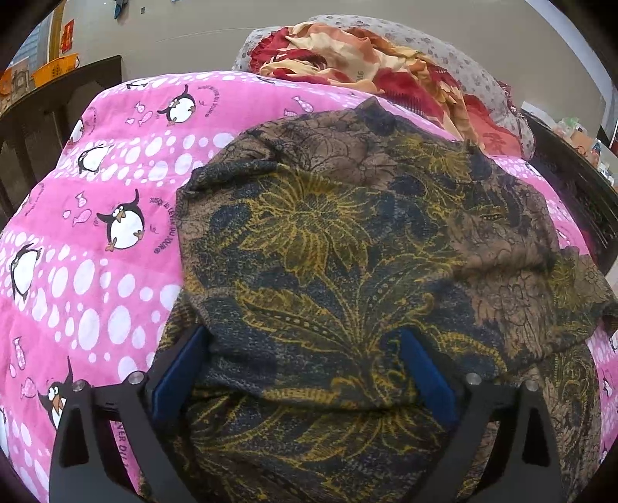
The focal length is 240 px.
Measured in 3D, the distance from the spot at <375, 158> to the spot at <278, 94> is 11.1 cm.
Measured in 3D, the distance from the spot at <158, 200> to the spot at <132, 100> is 17.7 cm.
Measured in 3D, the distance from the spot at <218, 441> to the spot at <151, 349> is 5.5 cm.
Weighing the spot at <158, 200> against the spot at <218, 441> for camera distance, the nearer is the spot at <218, 441>.
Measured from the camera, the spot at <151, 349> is 9.3 cm away.
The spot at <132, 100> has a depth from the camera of 17.6 cm.
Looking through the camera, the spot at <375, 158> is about 17.1 cm away.
